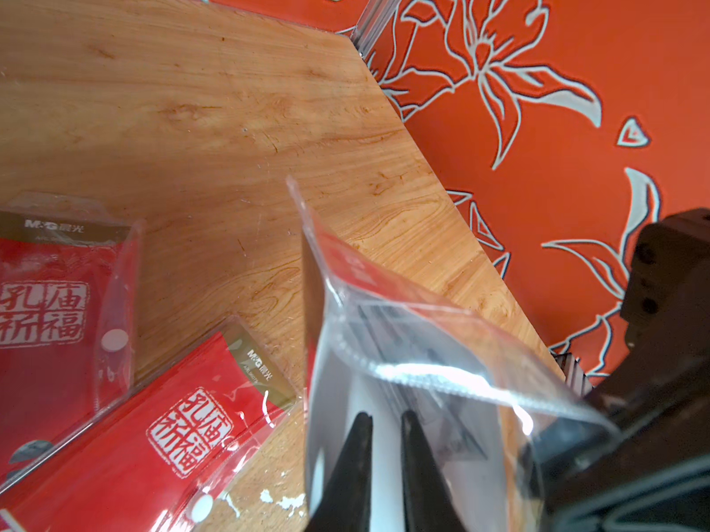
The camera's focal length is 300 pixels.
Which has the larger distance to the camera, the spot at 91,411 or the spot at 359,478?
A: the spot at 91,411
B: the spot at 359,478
A
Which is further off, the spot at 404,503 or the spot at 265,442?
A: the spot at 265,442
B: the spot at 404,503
A
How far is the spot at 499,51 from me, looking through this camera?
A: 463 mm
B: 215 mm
A
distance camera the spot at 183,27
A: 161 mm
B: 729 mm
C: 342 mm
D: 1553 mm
C
